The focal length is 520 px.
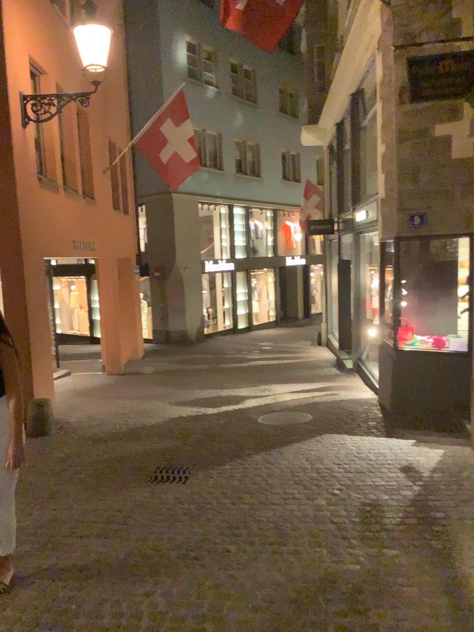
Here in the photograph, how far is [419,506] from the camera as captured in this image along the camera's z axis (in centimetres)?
381

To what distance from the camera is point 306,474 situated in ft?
15.0

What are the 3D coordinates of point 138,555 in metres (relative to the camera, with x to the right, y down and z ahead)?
(-0.60, 1.52, 3.23)

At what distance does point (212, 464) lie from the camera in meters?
4.92

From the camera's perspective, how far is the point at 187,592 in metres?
2.81

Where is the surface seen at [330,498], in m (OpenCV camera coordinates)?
(0.72, 1.45, 4.01)

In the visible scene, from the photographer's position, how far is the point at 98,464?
4973 millimetres

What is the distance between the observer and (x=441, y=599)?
267 cm

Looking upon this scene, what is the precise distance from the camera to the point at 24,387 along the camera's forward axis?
293cm

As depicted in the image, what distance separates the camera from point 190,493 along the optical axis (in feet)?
13.8

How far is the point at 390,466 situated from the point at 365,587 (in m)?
2.00

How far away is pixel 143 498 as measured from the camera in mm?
4137

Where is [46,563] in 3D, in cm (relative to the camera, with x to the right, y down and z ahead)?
(-114, 153, 317)

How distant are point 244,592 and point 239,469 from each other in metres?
1.98
